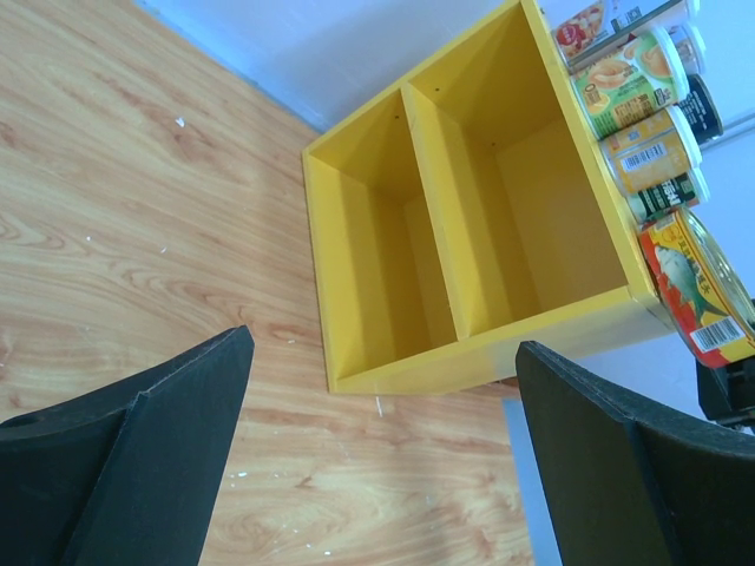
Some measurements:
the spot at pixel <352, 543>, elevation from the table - 0 mm.
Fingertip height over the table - 293 mm.
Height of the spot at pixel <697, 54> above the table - 464 mm.
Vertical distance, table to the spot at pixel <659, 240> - 364 mm.
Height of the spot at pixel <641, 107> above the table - 394 mm.
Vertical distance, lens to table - 381 mm.
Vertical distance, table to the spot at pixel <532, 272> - 199 mm.
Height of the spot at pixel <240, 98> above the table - 0 mm.
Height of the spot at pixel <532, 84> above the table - 301 mm.
